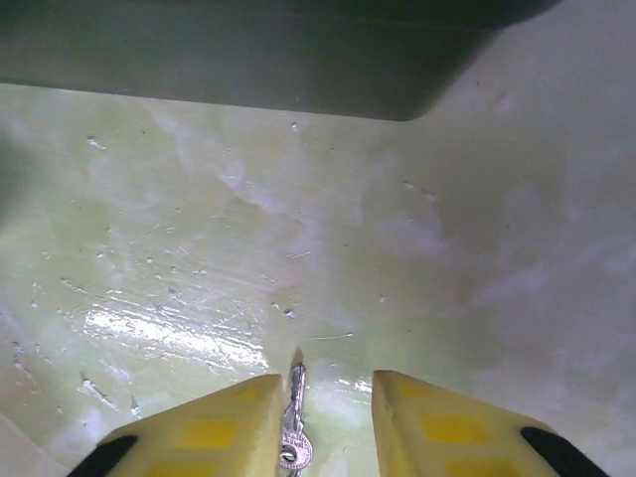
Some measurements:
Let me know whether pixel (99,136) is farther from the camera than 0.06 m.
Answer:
yes
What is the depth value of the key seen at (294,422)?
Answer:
0.125 m
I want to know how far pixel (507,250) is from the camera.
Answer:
0.114 m
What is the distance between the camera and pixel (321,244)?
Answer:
0.119 m
